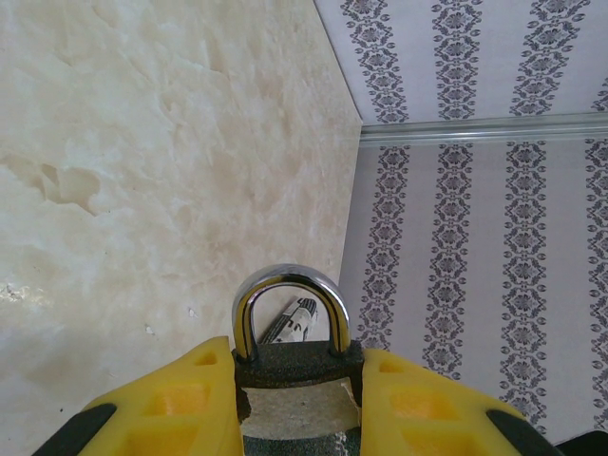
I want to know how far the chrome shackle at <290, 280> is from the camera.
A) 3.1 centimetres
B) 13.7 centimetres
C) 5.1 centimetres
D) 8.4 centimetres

D

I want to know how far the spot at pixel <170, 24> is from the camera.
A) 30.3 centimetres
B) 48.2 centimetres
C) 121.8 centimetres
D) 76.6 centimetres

A

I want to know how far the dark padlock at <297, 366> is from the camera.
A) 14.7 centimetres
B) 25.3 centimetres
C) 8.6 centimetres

C

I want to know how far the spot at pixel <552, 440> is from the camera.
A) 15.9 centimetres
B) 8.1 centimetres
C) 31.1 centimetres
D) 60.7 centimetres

D

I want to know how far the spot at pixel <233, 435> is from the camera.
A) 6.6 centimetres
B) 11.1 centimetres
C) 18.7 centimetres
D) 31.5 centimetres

A

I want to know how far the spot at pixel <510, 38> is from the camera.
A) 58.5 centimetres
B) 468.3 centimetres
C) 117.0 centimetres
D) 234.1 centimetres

A

